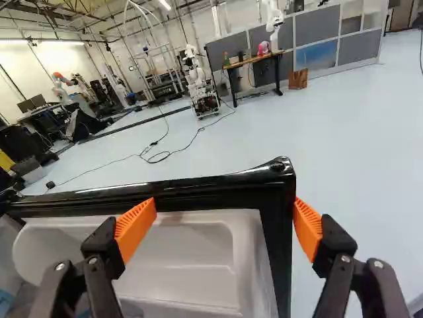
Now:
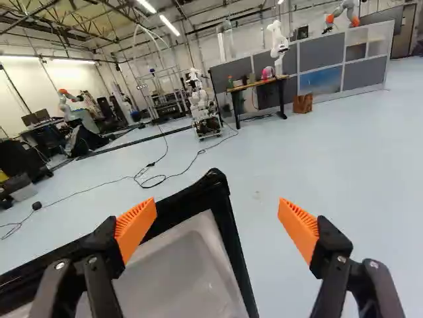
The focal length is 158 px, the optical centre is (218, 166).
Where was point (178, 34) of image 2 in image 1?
[170, 8]
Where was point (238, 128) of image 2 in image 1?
[235, 106]
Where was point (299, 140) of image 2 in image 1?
[293, 114]
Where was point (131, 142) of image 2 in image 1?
[131, 124]
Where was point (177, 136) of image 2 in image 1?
[176, 117]
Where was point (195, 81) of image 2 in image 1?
[192, 59]
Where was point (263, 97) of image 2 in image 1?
[259, 73]
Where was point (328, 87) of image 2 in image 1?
[324, 62]
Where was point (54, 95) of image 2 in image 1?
[46, 79]
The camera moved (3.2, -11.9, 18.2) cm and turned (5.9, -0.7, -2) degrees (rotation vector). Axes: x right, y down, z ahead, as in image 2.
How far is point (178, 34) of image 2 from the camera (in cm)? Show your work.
In image 1: (170, 8)
Lens distortion: small
Corrected for the turn = (170, 8) rotated by (-5.9, 0.7, 2) degrees = (181, 37)
Shift in x = 181 - 178 = 3 px, too small to triangulate
Estimated depth ≈ 602.6 cm
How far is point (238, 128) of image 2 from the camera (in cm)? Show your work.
In image 1: (235, 106)
Lens distortion: small
Corrected for the turn = (235, 106) rotated by (-5.9, 0.7, 2) degrees = (238, 125)
Shift in y = 125 - 128 = -3 px, too small to triangulate
Estimated depth ≈ 311.6 cm
